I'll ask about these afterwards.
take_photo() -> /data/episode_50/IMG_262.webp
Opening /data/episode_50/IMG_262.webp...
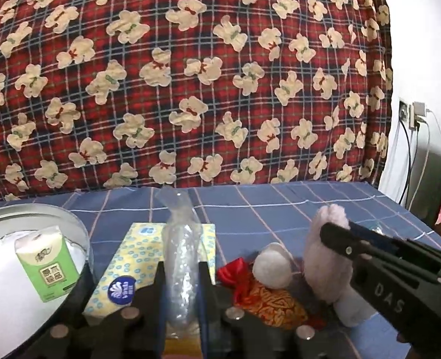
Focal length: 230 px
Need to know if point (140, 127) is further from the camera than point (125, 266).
yes
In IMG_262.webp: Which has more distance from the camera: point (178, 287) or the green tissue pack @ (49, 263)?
the green tissue pack @ (49, 263)
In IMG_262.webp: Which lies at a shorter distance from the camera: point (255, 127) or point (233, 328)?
point (233, 328)
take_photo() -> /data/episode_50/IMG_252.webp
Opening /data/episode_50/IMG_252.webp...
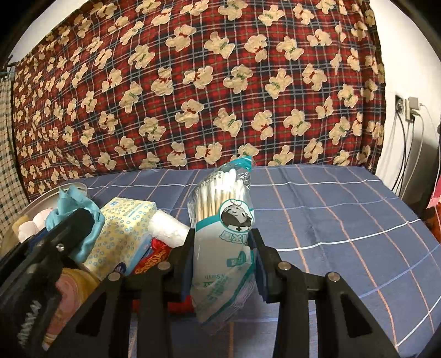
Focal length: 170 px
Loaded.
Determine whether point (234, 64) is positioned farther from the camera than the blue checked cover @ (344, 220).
yes
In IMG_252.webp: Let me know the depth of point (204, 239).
roughly 9.6 cm
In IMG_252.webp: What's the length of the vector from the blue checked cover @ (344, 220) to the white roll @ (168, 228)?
roughly 27.4 cm
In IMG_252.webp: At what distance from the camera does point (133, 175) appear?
roughly 44.2 cm
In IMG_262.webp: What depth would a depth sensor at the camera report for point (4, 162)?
roughly 32.7 cm
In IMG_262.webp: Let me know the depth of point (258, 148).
roughly 51.1 cm
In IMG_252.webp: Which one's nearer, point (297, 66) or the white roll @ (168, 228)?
the white roll @ (168, 228)
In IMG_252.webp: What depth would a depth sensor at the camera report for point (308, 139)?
roughly 41.2 cm
